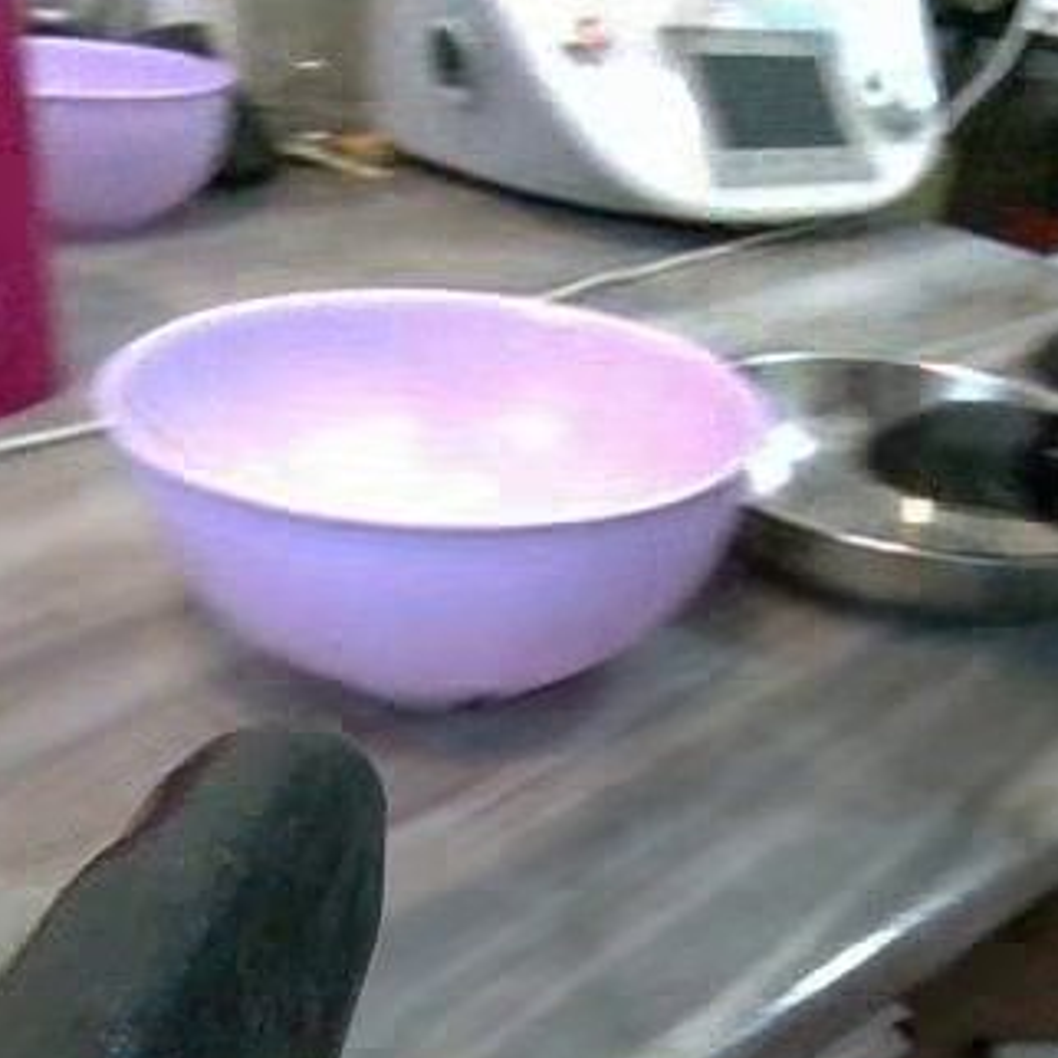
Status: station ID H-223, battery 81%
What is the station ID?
The station ID is H-223.

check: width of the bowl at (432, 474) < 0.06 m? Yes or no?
no

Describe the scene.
A light purple bowl sits on a wood-patterned countertop, next to a shiny silver dish with something dark in it. Behind it are a white appliance with a dark screen and another purple bowl. A dark gripper finger reaches in from the lower left, and the picture is rather blurry.

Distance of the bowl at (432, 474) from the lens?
about 0.350 m

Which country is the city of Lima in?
Lima is in Peru.

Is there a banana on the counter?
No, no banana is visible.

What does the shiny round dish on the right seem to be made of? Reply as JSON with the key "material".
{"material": "metal"}

